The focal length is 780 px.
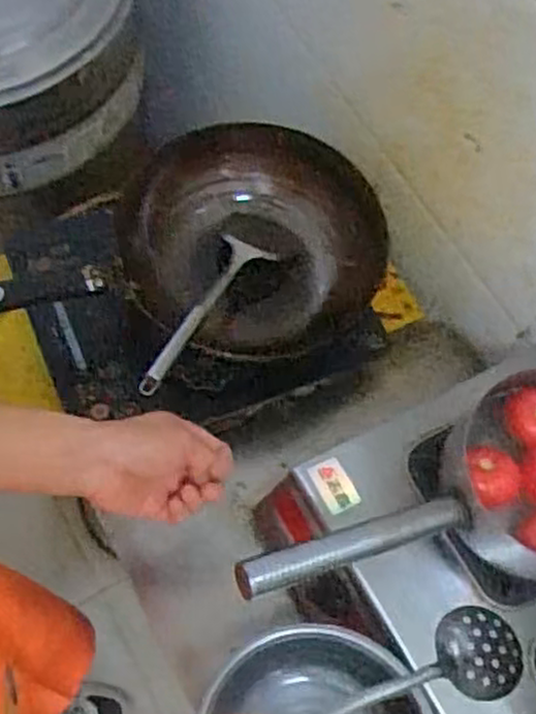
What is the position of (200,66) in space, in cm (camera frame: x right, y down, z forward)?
(-10.2, -43.0, 119.7)

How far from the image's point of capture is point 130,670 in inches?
57.02

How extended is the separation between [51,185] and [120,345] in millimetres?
422

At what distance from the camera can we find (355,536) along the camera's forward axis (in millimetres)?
636

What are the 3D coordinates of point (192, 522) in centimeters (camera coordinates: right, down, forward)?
(-8.1, 17.8, 82.0)

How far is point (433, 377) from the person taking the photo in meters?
0.94

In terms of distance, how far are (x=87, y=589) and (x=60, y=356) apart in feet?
2.59

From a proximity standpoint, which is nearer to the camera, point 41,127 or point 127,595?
point 41,127

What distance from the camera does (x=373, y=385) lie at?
0.94 m

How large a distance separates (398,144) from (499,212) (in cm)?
17.4

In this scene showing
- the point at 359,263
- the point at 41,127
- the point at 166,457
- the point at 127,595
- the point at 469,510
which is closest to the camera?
the point at 166,457

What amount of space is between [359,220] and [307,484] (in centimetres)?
30.6

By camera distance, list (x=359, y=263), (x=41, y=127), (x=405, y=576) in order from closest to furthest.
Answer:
(x=405, y=576)
(x=359, y=263)
(x=41, y=127)

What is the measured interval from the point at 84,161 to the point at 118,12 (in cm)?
21.2

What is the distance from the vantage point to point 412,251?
100.2 cm

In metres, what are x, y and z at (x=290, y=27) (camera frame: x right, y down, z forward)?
(0.028, -0.427, 1.058)

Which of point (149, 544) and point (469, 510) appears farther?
point (149, 544)

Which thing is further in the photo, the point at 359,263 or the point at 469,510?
the point at 359,263

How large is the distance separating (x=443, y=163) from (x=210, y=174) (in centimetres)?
26.2

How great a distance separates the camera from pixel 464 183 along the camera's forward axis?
2.877ft

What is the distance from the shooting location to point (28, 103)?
105.8 cm

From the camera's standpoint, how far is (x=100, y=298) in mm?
794

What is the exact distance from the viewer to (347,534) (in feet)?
2.08
